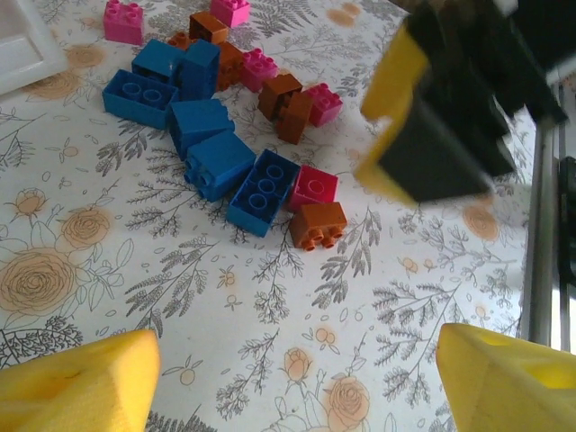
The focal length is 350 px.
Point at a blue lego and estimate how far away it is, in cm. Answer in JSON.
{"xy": [255, 206], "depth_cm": 25.8}
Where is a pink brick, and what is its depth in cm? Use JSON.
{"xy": [122, 20], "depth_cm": 31.5}
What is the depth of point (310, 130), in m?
0.337
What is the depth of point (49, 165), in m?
0.241
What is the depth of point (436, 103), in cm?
14.6
